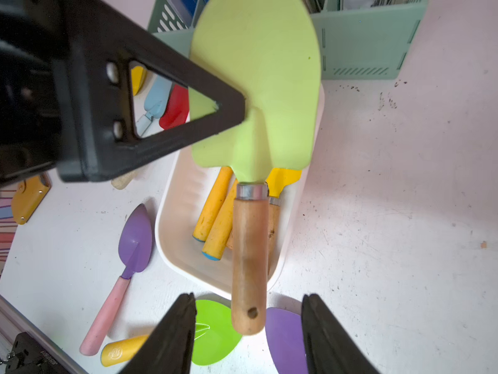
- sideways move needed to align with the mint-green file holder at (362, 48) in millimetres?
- 118 mm right, approximately.
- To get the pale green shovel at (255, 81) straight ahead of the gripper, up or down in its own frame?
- It's up.
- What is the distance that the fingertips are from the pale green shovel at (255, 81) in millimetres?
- 111 mm, roughly.
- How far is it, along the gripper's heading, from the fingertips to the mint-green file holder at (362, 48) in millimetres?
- 206 mm more.
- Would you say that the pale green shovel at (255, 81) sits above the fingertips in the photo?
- Yes.
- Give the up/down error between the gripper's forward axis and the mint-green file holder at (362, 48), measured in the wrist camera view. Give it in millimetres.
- Around 112 mm up, I think.
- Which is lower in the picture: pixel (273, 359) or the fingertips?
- Pixel (273, 359) is lower in the picture.
